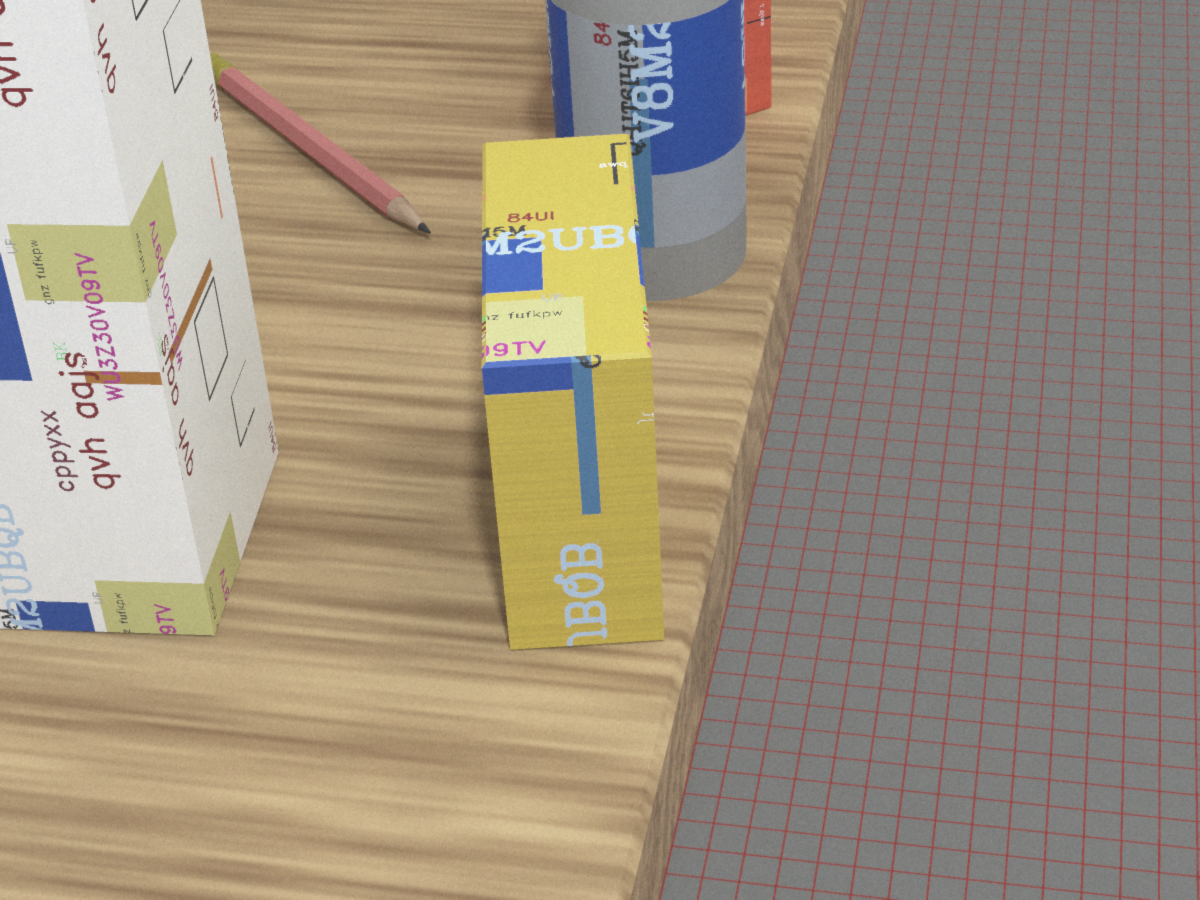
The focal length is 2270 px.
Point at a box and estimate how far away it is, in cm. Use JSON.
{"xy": [570, 393], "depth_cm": 40.6}
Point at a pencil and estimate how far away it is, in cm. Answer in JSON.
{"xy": [315, 144], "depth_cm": 59.2}
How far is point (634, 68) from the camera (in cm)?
50.1
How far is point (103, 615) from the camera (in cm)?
45.0
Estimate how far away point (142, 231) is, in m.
0.400
